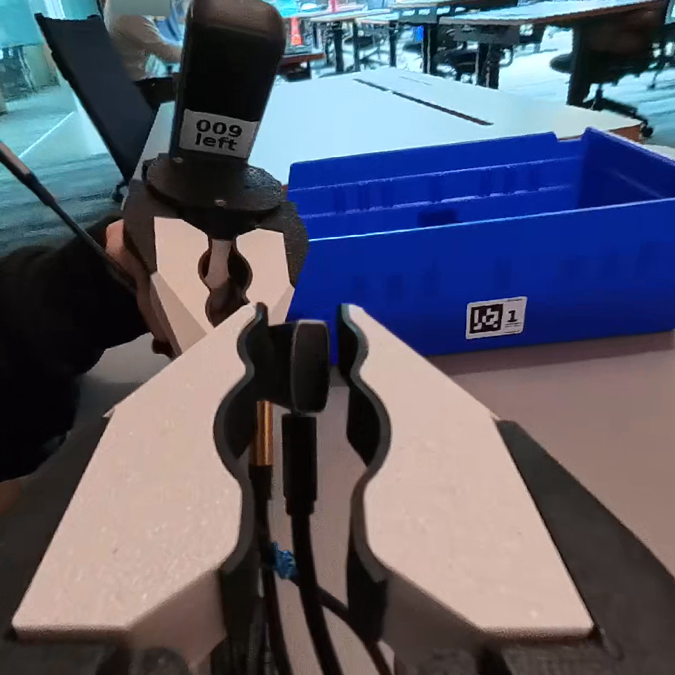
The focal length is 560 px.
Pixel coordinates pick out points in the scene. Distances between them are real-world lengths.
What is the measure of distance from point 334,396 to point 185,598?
1.048 feet

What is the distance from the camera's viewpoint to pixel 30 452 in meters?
0.374

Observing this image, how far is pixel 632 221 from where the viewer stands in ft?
1.186

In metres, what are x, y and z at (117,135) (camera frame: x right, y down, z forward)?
(-0.467, -0.424, 1.169)

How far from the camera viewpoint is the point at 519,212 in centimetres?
55.9

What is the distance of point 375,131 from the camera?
3.366 ft

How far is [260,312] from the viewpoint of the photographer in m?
0.125

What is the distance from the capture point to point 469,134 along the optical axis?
0.913 meters

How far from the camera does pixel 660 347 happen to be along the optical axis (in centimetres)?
40.4

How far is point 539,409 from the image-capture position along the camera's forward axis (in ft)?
1.166

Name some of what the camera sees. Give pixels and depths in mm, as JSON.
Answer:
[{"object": "blue bin", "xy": [539, 268], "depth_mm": 378}, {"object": "black plug", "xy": [308, 370], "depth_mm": 131}]

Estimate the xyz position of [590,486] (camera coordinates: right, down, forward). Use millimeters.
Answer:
(131, 78, 299)

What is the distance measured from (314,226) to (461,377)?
242 millimetres

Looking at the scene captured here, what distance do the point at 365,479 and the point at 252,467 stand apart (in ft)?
0.273
